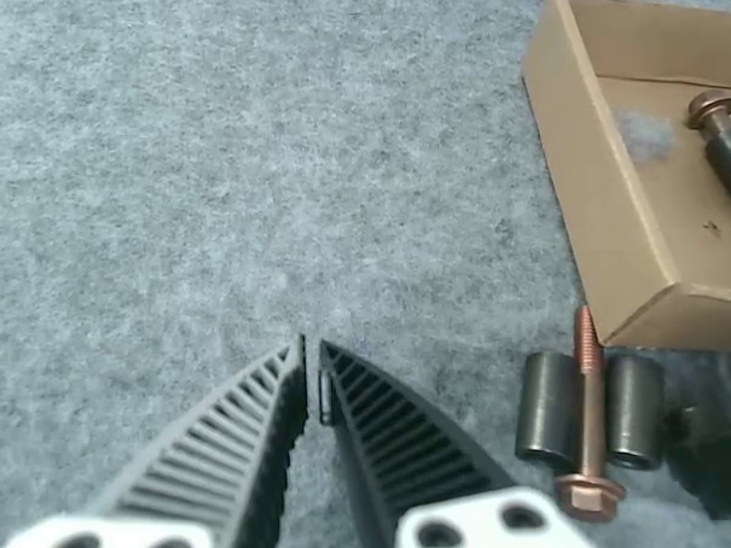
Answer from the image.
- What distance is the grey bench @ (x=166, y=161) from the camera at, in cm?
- 19.9 cm
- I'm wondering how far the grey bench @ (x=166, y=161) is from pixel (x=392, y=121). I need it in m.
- 0.091 m
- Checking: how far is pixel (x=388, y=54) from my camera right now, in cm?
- 24.8 cm
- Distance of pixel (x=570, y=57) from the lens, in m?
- 0.205 m
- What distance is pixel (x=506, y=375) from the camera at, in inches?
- 7.1 in
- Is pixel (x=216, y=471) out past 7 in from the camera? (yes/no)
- no
